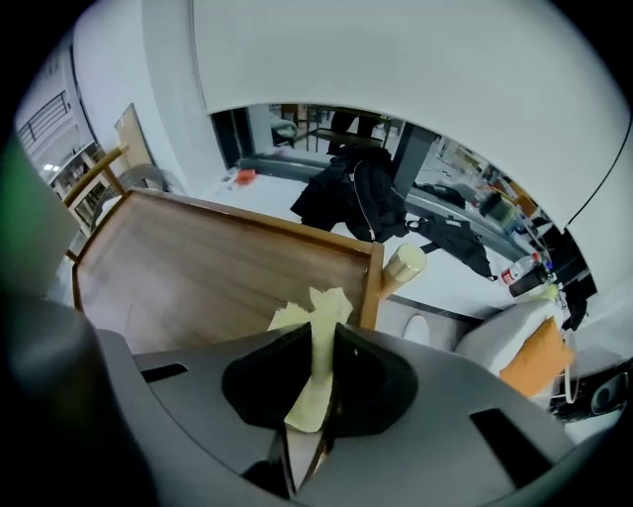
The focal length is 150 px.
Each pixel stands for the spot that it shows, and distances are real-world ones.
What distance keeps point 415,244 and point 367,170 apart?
337mm

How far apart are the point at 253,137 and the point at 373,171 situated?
0.837 m

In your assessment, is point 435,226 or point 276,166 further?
point 276,166

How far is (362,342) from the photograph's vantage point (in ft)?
0.243

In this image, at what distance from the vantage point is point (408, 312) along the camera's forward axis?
2.423 ft

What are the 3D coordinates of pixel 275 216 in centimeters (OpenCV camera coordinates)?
(-18.7, -14.2, 57.3)

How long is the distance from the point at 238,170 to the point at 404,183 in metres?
0.856

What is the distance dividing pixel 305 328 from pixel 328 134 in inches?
61.27

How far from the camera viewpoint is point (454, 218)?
0.542m

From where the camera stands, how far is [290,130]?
1.113 metres

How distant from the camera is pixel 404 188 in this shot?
1.682 feet

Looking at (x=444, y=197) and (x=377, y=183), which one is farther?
(x=444, y=197)

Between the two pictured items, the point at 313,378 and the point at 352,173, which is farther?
the point at 352,173

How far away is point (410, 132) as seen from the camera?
35.9 cm

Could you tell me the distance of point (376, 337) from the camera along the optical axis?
79 millimetres

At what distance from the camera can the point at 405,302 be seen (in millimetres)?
725

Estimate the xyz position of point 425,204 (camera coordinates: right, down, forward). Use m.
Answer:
(0.488, -0.224, 0.607)

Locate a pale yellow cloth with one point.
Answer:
(320, 309)
